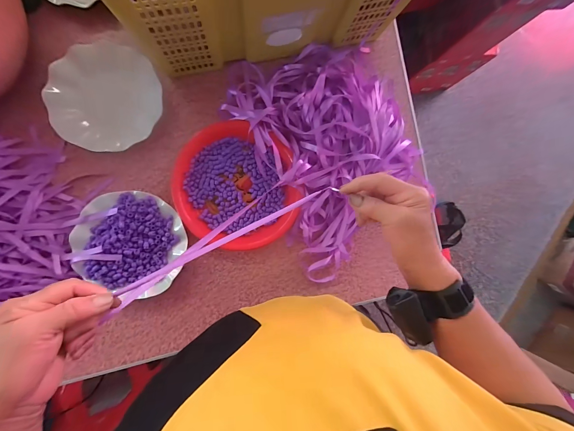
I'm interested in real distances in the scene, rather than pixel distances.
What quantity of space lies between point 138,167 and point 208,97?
0.601 feet

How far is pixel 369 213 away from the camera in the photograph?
308 millimetres

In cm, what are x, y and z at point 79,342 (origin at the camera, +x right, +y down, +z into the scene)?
(-20.9, 12.8, 26.2)

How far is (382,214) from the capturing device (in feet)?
0.976

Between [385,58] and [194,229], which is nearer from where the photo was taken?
[194,229]

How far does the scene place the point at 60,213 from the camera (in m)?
0.448

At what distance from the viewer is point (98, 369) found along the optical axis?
459mm

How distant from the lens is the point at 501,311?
4.812 ft

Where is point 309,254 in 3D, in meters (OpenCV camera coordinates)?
(0.044, 0.077, 0.510)

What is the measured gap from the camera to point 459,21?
87.0 centimetres

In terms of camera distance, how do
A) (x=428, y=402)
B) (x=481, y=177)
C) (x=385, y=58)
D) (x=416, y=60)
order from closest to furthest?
(x=428, y=402) < (x=385, y=58) < (x=416, y=60) < (x=481, y=177)

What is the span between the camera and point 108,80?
47.4cm

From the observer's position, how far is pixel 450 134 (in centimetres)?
138.5

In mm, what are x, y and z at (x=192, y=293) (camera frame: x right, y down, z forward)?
(-176, 145, 484)

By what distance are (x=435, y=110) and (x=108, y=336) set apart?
1.613 meters

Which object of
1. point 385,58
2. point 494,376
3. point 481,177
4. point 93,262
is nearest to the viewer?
point 494,376

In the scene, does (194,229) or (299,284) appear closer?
(194,229)

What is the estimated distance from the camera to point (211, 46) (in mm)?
421

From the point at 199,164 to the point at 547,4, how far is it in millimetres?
1052

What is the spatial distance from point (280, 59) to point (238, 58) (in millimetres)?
81

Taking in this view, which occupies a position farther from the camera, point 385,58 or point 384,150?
point 385,58

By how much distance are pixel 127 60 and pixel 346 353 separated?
1.876 feet

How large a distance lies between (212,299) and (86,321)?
0.243m
